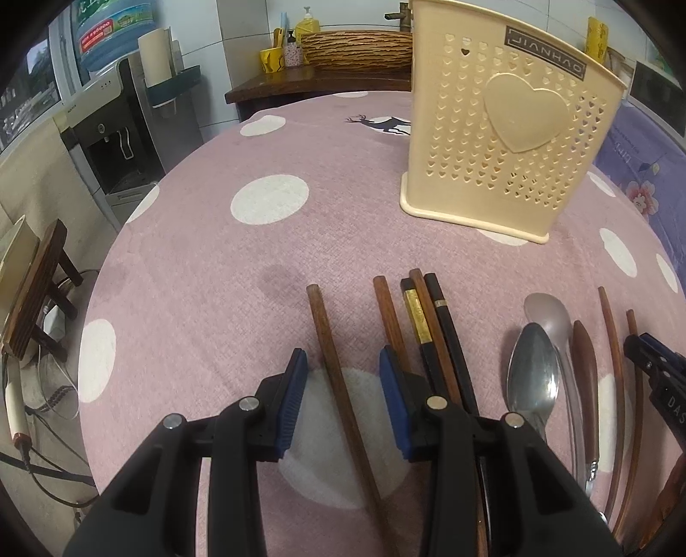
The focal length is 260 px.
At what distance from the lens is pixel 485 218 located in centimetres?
17.5

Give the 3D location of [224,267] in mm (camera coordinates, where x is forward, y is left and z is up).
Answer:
(168, 82, 14)

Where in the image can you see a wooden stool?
[34, 291]

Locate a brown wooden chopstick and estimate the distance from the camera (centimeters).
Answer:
[327, 338], 13.5 centimeters

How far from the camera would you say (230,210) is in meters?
0.203

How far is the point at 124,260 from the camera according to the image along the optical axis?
180 mm

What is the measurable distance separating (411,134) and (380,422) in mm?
165

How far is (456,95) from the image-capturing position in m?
0.106

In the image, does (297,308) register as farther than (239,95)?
No

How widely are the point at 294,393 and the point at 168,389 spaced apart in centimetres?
9.1

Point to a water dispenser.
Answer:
(112, 142)

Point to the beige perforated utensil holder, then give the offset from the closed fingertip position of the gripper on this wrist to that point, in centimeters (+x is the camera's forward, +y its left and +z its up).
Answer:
[506,142], offset (-1.2, -9.9, 12.3)

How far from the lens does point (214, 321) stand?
0.145m

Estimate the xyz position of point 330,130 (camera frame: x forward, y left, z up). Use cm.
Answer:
(28.9, 1.7, 20.0)

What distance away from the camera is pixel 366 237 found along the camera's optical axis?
6.99 inches

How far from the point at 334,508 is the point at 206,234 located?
0.673 ft

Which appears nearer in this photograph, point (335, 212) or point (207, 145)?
point (335, 212)

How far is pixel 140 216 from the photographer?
21.6cm

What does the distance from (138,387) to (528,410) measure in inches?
8.80

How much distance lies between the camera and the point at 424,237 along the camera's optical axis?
17.6 cm

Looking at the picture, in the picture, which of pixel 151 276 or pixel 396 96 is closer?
pixel 151 276
